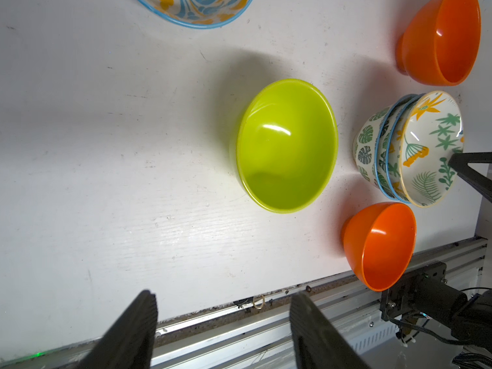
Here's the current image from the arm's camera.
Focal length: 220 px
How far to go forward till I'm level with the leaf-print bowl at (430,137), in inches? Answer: 8.1 inches
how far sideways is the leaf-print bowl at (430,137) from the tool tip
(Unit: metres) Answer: 0.258 metres right
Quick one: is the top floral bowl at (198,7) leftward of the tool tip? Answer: Yes
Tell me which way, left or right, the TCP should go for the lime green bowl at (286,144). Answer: Right
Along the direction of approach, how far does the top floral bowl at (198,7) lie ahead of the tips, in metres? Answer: 0.170 metres
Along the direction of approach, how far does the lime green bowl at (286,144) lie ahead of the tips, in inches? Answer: 6.6 inches
